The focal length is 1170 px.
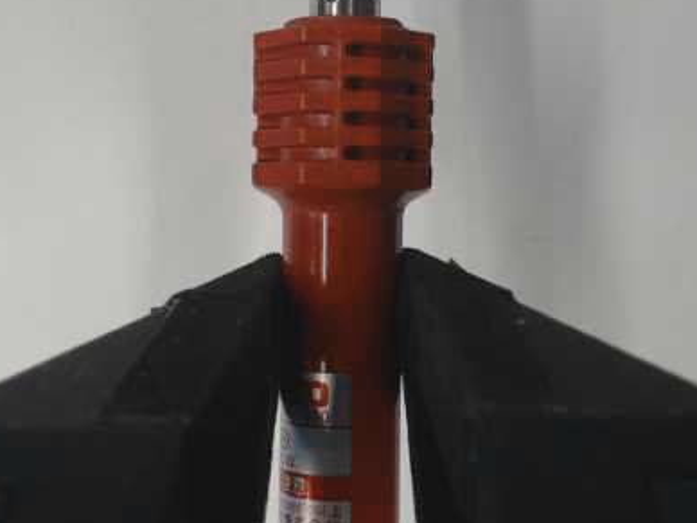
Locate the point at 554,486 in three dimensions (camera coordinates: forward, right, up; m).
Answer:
(0.077, 0.014, -0.015)

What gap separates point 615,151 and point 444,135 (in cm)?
3.3

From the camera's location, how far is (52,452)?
7.8 cm

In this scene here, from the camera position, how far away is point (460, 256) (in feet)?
0.74

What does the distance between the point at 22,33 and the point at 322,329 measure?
0.304ft

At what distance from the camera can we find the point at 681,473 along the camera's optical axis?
0.08 meters

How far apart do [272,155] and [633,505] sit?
89 millimetres

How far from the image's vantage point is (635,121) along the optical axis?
222mm

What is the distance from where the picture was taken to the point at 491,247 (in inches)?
8.87

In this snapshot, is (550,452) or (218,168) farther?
(218,168)

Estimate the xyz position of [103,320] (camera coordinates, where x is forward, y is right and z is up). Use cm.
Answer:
(22.2, -4.7, -1.1)

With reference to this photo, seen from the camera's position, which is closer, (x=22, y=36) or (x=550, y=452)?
(x=550, y=452)

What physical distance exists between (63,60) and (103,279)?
41 mm

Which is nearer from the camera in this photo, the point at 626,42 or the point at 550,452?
the point at 550,452

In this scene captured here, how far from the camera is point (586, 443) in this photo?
0.266ft

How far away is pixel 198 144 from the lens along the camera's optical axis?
0.21 metres

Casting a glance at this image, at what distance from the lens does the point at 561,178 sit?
0.732 ft

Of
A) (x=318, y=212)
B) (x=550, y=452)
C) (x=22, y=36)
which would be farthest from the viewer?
(x=22, y=36)

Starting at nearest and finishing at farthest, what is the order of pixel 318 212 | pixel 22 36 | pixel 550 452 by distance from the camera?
pixel 550 452 < pixel 318 212 < pixel 22 36

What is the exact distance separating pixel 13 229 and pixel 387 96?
9.5cm

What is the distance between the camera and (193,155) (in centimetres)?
21.6

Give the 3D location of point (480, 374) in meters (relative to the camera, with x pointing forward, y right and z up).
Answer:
(0.097, 0.011, -0.009)

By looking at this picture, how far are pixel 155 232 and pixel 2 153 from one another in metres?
0.03
